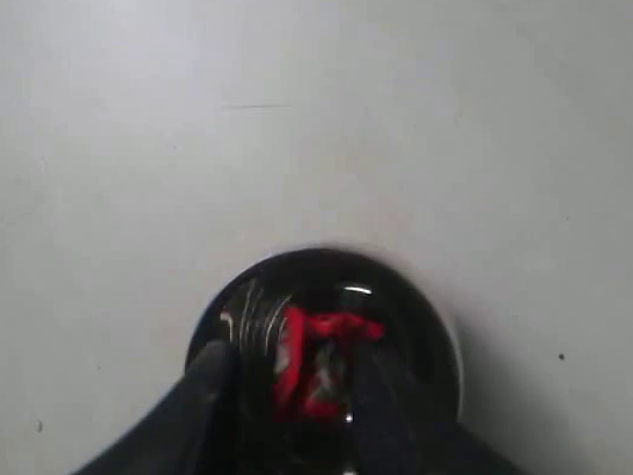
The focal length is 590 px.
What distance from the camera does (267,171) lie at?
0.229 m

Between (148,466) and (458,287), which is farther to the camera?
(458,287)

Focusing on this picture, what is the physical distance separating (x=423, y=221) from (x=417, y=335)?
87 millimetres

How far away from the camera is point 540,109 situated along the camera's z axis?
0.706 ft

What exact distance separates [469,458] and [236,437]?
5.0cm

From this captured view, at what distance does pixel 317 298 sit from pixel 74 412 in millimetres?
142

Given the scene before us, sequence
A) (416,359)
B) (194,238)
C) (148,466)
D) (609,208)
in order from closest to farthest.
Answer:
1. (148,466)
2. (416,359)
3. (609,208)
4. (194,238)

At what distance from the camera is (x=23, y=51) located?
0.825ft

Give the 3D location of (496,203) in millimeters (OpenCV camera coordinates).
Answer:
(65, -12, 215)

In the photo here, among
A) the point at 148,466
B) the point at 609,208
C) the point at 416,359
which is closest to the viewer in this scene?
the point at 148,466

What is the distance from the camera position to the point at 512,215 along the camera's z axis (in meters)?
0.214

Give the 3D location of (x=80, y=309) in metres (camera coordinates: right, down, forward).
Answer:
(-0.095, 0.029, 0.236)

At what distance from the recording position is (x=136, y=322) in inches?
9.14

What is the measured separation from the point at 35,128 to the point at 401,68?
0.154 m

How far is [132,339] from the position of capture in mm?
232

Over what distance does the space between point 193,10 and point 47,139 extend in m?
0.082

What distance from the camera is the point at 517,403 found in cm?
20.8

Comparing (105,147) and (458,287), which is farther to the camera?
(105,147)

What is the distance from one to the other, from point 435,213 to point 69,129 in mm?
154

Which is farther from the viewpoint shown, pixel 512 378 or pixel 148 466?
pixel 512 378

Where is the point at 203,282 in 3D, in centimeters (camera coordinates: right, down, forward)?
(-4.4, 1.8, 23.0)

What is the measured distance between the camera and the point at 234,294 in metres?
0.146

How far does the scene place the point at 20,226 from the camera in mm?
244
